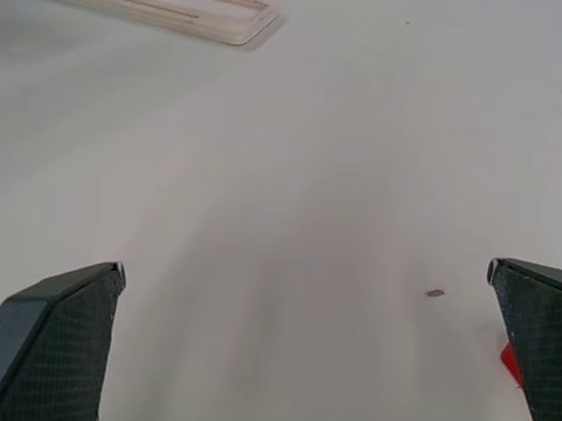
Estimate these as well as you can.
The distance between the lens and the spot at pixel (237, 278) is 18.0 centimetres.
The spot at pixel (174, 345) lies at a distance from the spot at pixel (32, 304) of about 8.8 centimetres.
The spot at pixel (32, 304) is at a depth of 7.4 centimetres.
